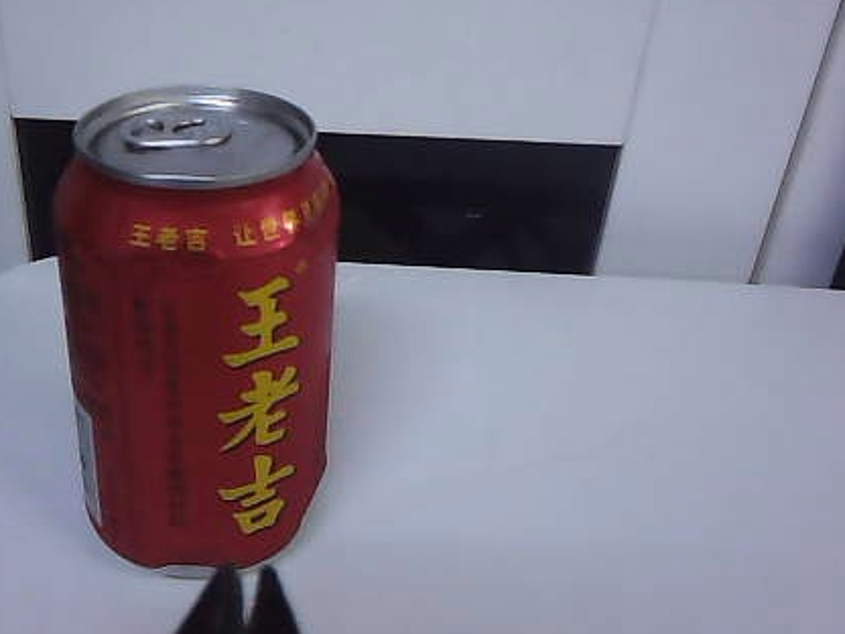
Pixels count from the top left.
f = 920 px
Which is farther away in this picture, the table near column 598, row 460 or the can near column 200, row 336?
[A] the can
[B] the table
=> [B]
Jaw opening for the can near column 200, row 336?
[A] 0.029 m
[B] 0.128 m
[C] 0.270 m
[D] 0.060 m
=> [D]
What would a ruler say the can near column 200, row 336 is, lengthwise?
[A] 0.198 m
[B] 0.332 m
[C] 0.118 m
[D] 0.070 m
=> [C]
